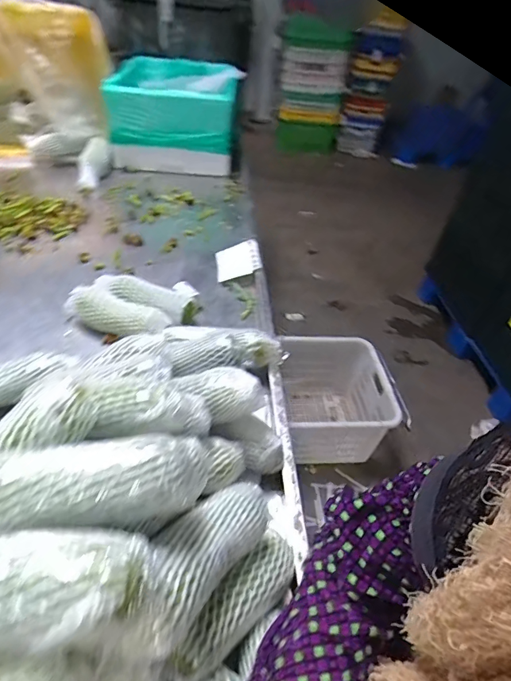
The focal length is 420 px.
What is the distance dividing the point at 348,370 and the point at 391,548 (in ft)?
4.462

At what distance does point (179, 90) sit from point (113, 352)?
3.868ft

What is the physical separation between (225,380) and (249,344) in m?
0.168

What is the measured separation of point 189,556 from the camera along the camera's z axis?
0.391m

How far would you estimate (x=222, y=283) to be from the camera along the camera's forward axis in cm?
100.7

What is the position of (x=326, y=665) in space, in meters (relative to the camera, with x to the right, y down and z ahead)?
(0.046, 0.210, 0.272)

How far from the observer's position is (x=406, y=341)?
2102 mm

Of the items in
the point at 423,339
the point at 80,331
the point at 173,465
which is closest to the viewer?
the point at 173,465

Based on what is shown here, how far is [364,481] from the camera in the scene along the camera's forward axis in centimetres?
148.5

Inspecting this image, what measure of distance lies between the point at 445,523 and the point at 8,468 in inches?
13.05

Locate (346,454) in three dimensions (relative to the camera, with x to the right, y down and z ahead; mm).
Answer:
(317, 397, 1463)

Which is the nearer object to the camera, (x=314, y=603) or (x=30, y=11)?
(x=314, y=603)

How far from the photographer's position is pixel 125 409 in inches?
18.41

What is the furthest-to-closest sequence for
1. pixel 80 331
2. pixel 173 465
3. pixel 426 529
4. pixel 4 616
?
1. pixel 80 331
2. pixel 173 465
3. pixel 4 616
4. pixel 426 529

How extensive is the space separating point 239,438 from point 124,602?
0.325 meters

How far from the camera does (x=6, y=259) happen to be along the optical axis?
0.995 meters

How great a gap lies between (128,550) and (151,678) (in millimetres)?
122

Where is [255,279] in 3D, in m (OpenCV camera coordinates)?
(0.001, -0.143, 0.996)

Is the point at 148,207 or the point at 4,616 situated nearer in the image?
the point at 4,616

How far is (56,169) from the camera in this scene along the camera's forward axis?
1392mm

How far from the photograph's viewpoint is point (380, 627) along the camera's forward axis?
0.946 feet

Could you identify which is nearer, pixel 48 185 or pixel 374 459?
pixel 48 185

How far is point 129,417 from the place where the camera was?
1.533ft
